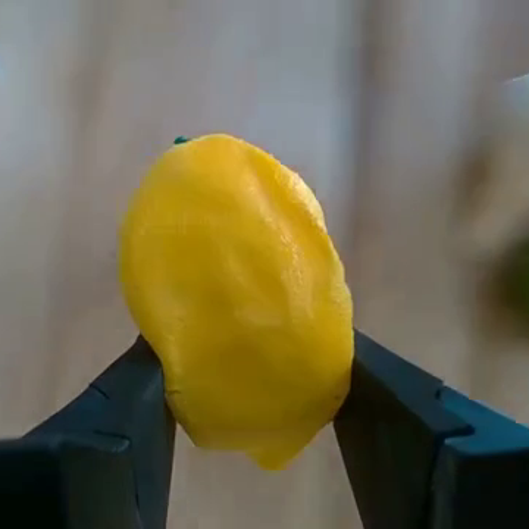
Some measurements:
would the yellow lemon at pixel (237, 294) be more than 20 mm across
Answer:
yep
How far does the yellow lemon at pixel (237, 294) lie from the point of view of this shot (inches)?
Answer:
3.3 in
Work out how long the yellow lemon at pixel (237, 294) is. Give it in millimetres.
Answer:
63 mm
